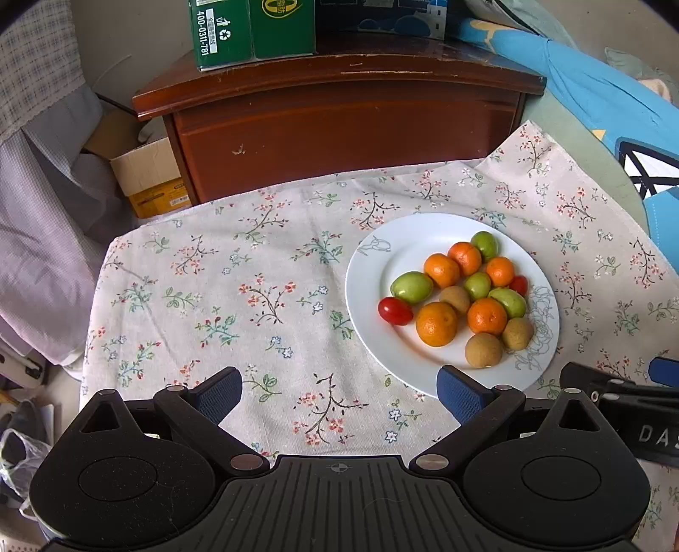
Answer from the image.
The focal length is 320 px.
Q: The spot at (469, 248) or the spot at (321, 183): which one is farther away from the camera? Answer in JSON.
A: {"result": "spot at (321, 183)"}
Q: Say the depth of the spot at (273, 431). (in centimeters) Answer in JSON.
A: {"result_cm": 21.3}
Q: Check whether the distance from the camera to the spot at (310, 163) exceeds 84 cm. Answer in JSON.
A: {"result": false}
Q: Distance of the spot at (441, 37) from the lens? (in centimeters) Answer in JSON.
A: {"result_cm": 38.5}
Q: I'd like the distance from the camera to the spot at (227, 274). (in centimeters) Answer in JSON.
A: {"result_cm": 30.1}
